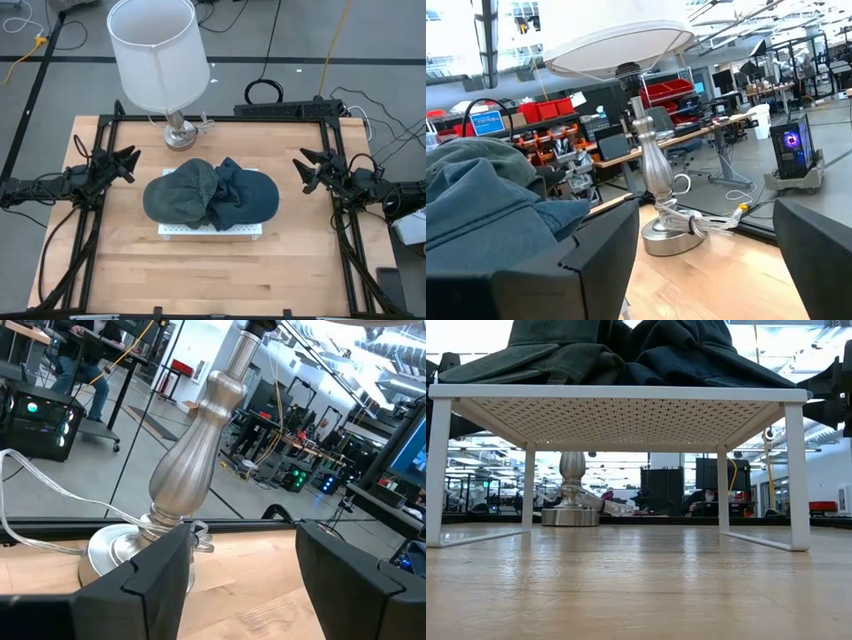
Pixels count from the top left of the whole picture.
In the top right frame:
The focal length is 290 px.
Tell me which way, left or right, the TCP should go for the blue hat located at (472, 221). It's left for the blue hat located at (472, 221).
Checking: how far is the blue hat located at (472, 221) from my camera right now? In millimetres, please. The depth is 196 mm.
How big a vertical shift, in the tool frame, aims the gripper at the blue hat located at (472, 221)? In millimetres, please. Offset is 52 mm down.
